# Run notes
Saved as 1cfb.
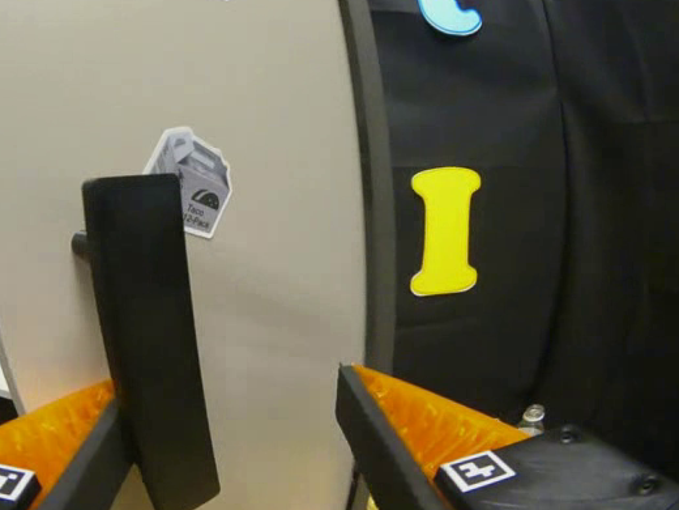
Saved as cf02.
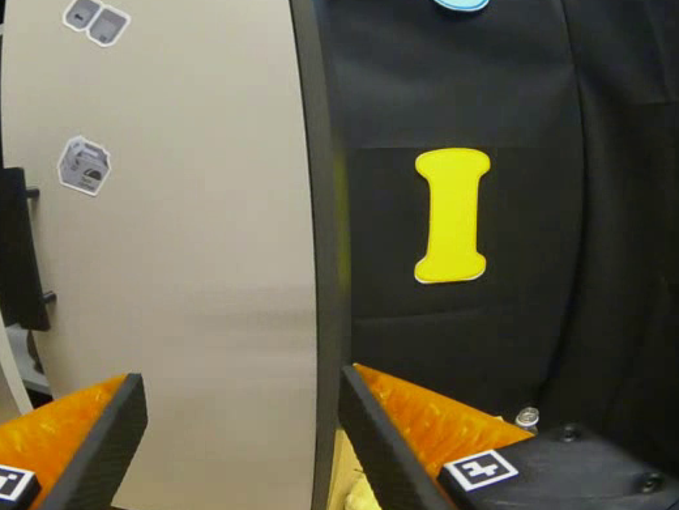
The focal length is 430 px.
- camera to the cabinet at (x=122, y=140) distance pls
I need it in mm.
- About 281 mm
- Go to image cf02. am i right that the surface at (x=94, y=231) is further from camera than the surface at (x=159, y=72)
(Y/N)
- Y
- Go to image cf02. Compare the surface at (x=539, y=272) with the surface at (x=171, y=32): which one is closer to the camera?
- The surface at (x=171, y=32)
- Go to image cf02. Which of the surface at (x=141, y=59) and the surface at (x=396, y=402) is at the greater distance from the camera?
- The surface at (x=141, y=59)
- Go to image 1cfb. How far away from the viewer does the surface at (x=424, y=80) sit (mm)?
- About 821 mm
